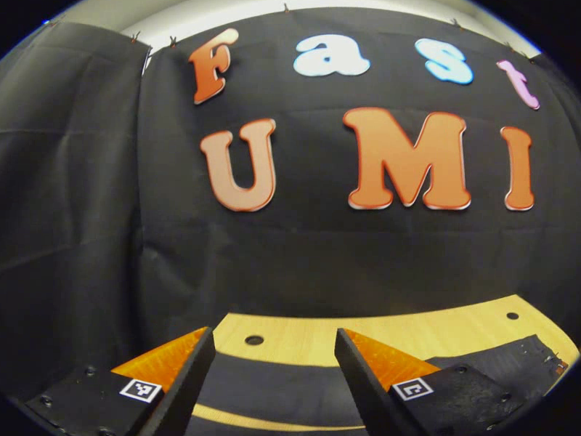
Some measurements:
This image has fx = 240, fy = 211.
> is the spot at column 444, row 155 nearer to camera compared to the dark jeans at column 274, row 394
No
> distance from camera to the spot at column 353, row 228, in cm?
65.0 centimetres
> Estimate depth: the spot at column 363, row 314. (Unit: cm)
69.5 centimetres
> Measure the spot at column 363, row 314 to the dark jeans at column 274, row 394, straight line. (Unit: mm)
450 millimetres
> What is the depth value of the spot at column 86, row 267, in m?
0.503 metres
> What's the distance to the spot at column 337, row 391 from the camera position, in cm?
34.8 centimetres
